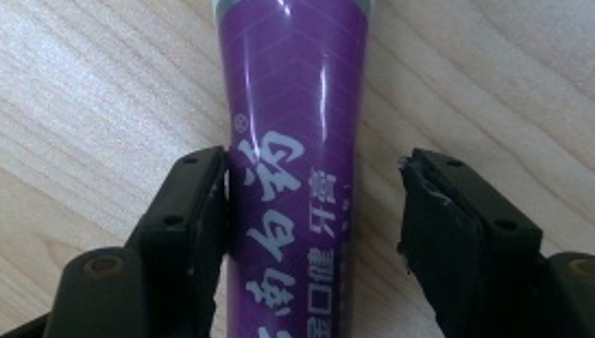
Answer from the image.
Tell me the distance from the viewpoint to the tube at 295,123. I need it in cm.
7.5 centimeters
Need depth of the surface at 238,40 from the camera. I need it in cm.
7.6 centimeters
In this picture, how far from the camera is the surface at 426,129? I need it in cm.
11.5 centimeters
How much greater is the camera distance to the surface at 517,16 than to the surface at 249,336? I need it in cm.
2.5 centimeters
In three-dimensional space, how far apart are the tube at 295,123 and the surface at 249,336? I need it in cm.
3.9 centimeters
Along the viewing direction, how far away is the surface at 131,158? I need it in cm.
11.8 centimeters
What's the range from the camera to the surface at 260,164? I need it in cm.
7.7 centimeters
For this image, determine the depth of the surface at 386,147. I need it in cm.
11.6 centimeters
